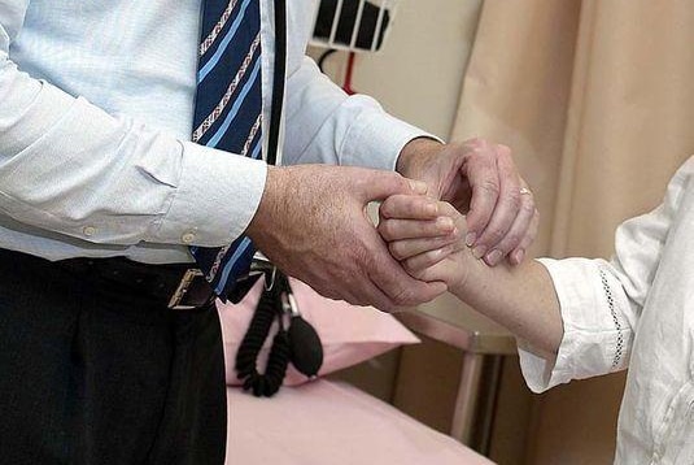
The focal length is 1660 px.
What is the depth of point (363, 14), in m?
2.626
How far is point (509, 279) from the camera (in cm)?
198.5
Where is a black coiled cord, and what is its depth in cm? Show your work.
Location: (258, 340)
Edge pixels: (257, 396), (278, 270)
Size in pixels = √((278 - 257)² + (396 - 270)²) = 128 px
True size ≈ 19.4 cm
Depth = focal length × true size / size in pixels = 1660 × 19.4 / 128 = 251.6 cm
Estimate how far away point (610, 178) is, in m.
2.579
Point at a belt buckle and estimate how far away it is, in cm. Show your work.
Location: (183, 291)
Edge pixels: (177, 309), (193, 269)
Size in pixels = √((193 - 177)² + (309 - 269)²) = 43 px
True size ≈ 4.5 cm
Depth = focal length × true size / size in pixels = 1660 × 4.5 / 43 = 173.7 cm
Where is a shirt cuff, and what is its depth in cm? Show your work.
Location: (579, 326)
Edge pixels: (563, 382), (592, 260)
Size in pixels = √((592 - 563)² + (382 - 260)²) = 125 px
True size ≈ 15.1 cm
Depth = focal length × true size / size in pixels = 1660 × 15.1 / 125 = 200.5 cm
